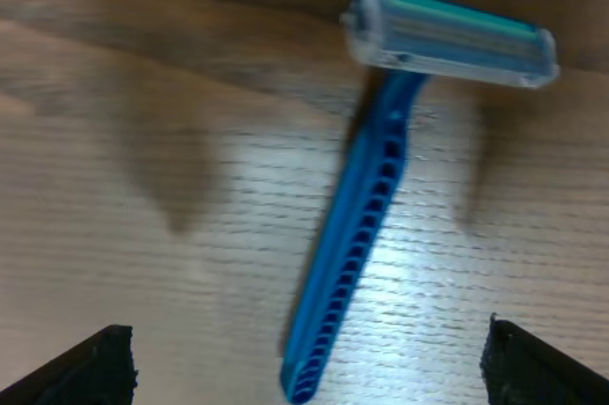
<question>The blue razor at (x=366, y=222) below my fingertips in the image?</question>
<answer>no</answer>
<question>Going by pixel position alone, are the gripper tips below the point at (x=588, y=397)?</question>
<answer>no</answer>
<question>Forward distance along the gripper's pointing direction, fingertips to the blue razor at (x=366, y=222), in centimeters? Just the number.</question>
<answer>2.0</answer>
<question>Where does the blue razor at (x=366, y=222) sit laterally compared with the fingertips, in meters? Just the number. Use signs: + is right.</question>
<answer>0.017</answer>
